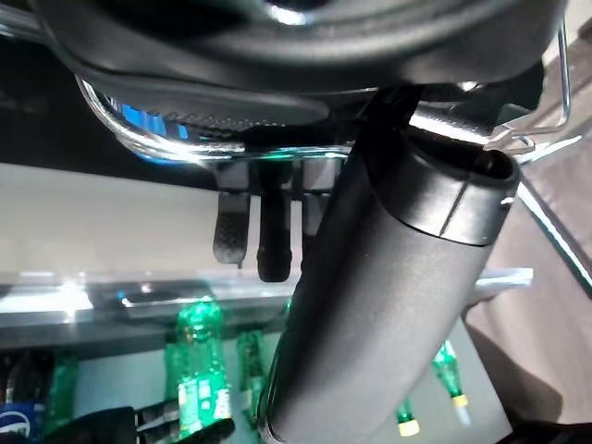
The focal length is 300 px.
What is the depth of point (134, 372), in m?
0.477
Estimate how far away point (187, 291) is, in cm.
34.7
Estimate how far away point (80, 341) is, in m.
0.371
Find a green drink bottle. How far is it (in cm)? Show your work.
Pixel: (204, 412)
Endpoints: (179, 367), (224, 366)
Span in the image = √((224 - 179)² + (367 - 366)²) = 45 px
True span ≈ 4.9 cm
Depth = focal length · true span / span in the image = 300 · 4.9 / 45 = 32.7 cm
